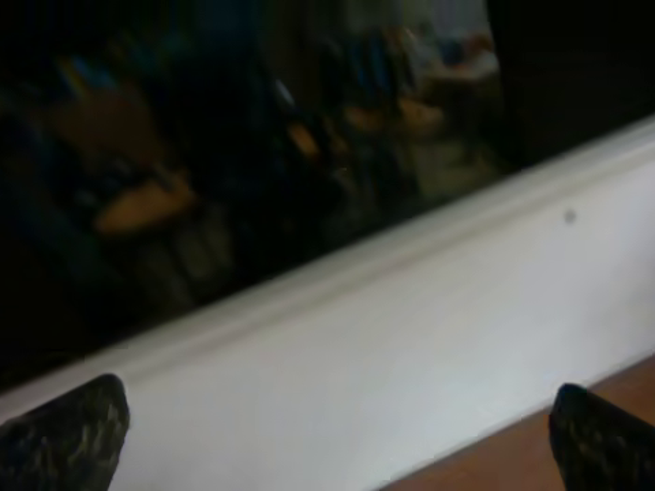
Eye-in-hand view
the spot at pixel (549, 220) distance to camera - 57.7 cm
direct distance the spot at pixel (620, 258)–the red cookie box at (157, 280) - not visible
the white wall at (457, 314) range from camera - 60.1 cm
